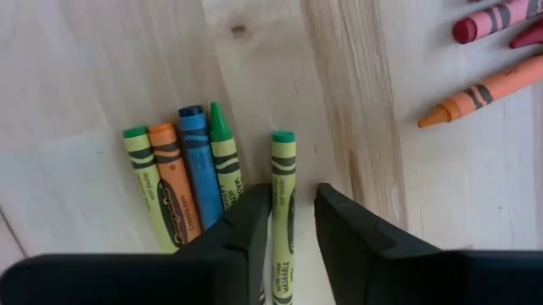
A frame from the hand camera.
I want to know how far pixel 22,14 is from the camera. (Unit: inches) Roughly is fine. 3
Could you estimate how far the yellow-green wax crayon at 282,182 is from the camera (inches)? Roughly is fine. 4
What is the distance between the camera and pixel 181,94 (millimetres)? 96
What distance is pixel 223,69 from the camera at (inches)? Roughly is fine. 4
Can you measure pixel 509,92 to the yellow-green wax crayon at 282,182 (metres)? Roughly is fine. 0.09
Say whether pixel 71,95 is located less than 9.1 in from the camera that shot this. Yes.
